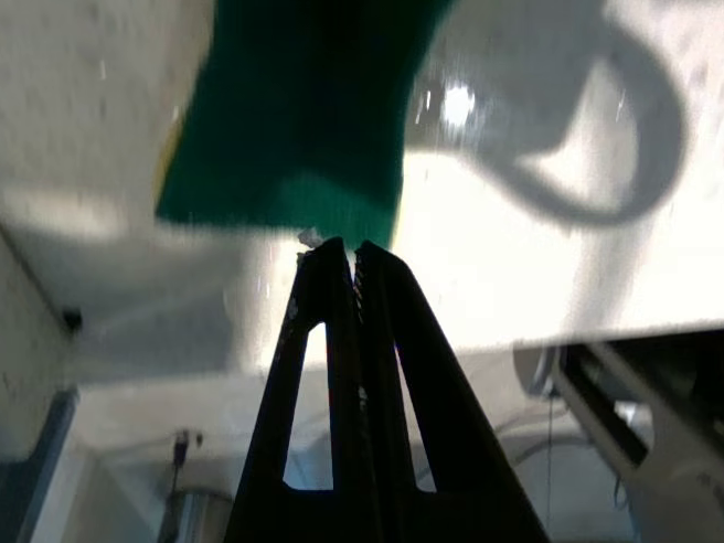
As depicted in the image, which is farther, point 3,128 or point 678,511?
point 678,511

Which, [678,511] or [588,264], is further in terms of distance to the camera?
[678,511]

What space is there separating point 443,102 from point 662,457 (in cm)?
40.8

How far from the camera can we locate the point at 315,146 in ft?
0.478

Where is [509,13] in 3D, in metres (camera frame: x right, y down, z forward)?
(0.030, -0.053, 0.153)

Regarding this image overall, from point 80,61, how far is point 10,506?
194 mm

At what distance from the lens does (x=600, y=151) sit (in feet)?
0.575

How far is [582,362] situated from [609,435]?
113 mm

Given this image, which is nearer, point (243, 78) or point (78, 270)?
point (243, 78)

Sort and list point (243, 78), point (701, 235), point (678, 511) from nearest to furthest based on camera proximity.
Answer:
point (243, 78) → point (701, 235) → point (678, 511)

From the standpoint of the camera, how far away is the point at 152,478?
1.710m

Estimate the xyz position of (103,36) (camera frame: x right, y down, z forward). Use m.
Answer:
(-0.057, -0.051, 0.154)

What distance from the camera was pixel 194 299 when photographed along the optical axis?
8.18 inches

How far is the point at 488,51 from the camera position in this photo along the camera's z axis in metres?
0.158

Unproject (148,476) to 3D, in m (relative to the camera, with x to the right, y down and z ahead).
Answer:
(-0.527, 0.505, 1.711)

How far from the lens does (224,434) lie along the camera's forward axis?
1.620 meters

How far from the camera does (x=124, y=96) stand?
0.538 ft

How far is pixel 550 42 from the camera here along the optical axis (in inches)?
6.18

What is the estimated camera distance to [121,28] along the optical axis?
0.153 metres

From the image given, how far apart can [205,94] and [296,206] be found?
31 mm

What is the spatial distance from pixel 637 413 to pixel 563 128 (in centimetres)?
46.6

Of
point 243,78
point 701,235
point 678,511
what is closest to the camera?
point 243,78
